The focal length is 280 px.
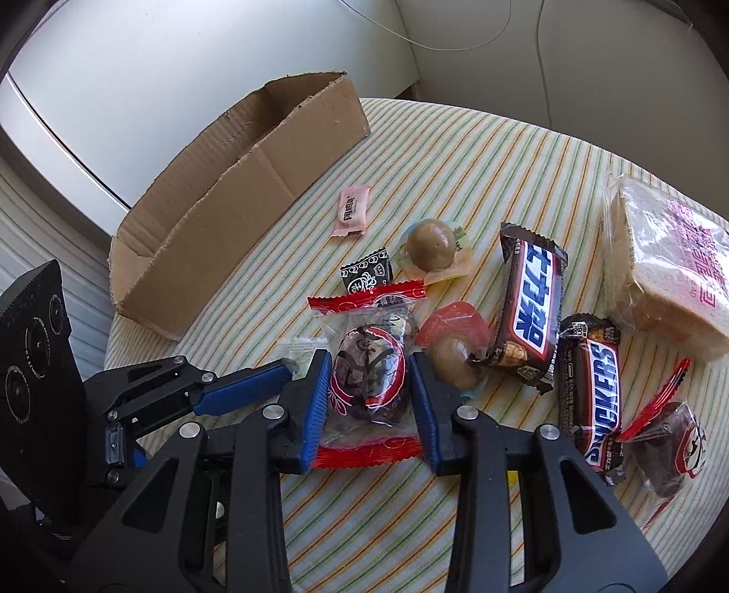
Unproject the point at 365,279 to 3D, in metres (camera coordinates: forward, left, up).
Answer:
(0.146, 0.000, 0.004)

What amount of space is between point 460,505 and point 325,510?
0.088m

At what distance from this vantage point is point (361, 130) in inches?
8.57

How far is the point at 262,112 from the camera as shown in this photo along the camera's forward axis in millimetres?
283

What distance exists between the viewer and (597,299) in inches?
4.24

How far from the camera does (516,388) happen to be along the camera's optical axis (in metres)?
0.107

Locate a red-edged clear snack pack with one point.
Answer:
[368,365]

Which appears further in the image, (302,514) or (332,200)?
(332,200)

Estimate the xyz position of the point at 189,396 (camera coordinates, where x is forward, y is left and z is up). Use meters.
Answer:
(0.112, 0.087, -0.054)

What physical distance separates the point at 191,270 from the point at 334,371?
5.03 inches

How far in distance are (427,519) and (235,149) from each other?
0.380 m

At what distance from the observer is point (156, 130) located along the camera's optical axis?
22.8cm

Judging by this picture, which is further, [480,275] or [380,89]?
[380,89]

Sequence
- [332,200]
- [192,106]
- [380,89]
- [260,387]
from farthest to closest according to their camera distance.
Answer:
[380,89] > [192,106] > [332,200] > [260,387]

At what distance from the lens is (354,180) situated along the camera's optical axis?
202 mm

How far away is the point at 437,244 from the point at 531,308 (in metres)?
0.058

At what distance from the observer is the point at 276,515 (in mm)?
45

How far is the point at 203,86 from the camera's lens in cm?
24.3
